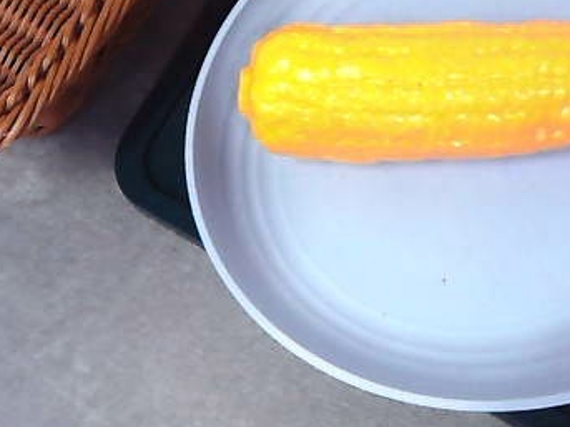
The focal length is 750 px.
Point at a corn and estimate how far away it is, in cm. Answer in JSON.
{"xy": [454, 88], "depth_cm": 24.9}
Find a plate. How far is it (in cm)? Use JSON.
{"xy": [520, 283], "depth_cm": 26.3}
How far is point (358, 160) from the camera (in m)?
0.280
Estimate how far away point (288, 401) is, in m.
0.280
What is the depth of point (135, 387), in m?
0.297
